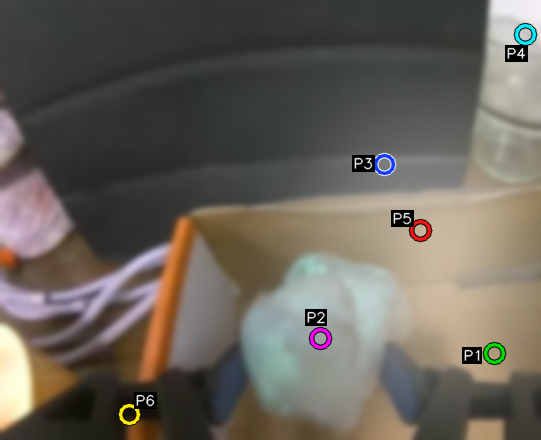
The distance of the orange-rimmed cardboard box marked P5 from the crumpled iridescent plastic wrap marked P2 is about 9 centimeters.
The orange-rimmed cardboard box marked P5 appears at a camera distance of 17 centimeters.
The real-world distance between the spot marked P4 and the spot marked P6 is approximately 32 centimeters.
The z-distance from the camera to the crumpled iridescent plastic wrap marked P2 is 12 centimeters.
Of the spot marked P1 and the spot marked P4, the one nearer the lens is the spot marked P1.
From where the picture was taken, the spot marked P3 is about 19 centimeters away.
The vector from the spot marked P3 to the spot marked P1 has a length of 11 centimeters.
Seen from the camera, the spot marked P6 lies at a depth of 9 centimeters.
